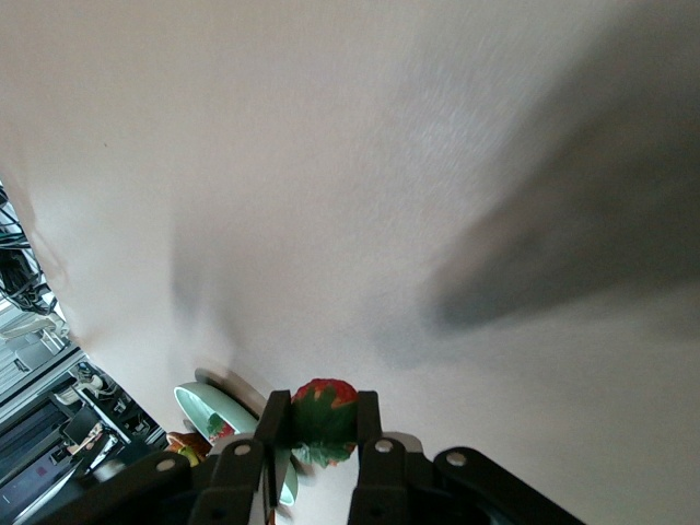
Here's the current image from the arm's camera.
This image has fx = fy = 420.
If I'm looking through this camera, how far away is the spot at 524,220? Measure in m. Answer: It's about 0.131 meters away.
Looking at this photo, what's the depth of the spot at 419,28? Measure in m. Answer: That's 0.117 meters.
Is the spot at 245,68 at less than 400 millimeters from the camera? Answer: Yep
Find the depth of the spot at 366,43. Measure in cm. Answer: Estimated at 12.8 centimeters.
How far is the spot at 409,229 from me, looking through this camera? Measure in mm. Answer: I'd say 162 millimeters.
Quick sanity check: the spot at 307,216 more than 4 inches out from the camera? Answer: Yep
